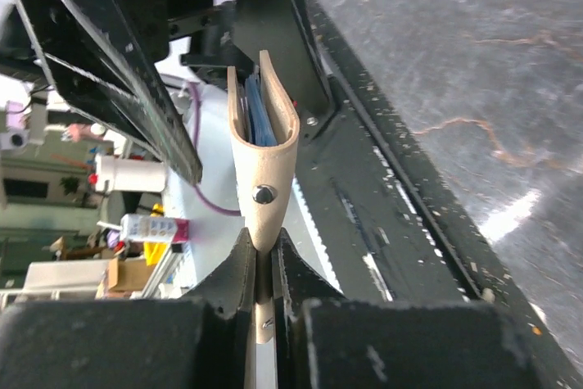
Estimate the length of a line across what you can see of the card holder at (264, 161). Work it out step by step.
Actual size ≈ 1.8 cm
Edges: (233, 156), (296, 149)
Size in pixels = √((296 - 233)² + (156 - 149)²) = 63 px
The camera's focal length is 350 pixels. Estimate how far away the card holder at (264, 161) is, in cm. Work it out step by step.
Distance from the camera = focal length · actual size / size in pixels = 350 · 1.8 / 63 = 10.0 cm
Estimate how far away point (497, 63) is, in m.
0.26
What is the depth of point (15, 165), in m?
4.36
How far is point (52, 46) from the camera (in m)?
0.14
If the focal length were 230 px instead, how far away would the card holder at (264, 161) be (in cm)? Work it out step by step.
Distance from the camera = focal length · actual size / size in pixels = 230 · 1.8 / 63 = 6.6 cm
